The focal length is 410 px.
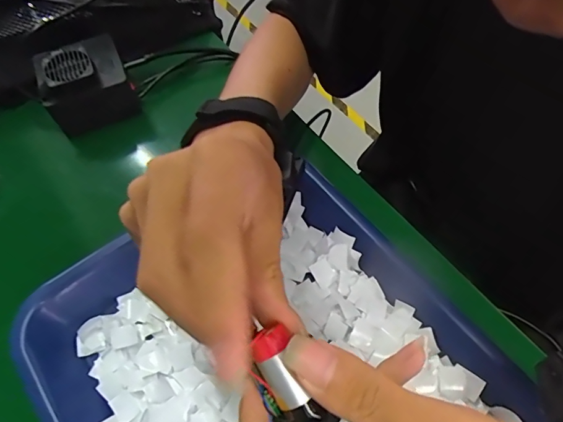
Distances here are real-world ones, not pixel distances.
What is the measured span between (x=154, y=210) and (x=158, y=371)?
0.569 ft

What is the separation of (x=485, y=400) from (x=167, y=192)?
0.244 metres

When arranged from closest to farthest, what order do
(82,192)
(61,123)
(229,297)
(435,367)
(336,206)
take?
(229,297)
(435,367)
(336,206)
(61,123)
(82,192)

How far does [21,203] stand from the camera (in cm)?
39.6

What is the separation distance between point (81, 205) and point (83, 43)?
16.6 centimetres

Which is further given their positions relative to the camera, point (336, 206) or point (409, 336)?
point (336, 206)

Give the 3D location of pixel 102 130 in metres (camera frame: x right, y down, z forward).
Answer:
(-0.181, -0.081, 0.416)

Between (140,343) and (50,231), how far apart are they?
0.217 meters

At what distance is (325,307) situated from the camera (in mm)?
307

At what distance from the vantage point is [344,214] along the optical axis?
31.6 cm

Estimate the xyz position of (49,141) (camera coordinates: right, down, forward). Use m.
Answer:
(-0.287, -0.086, 0.510)

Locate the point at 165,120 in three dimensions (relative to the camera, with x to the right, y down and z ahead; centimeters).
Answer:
(-12.6, -9.9, 44.8)

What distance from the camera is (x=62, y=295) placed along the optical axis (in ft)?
0.981

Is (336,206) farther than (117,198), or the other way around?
(117,198)

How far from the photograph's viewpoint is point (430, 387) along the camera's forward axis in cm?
27.2

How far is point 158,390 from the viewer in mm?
280

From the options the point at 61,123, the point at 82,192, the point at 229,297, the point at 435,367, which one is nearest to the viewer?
the point at 229,297

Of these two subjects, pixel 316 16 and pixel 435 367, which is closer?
pixel 435 367

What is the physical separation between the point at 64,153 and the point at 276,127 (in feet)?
0.881

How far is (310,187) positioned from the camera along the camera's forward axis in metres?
0.315

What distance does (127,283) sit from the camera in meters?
0.319

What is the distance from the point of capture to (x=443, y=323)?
0.287 m

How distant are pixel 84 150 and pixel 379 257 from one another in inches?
12.26
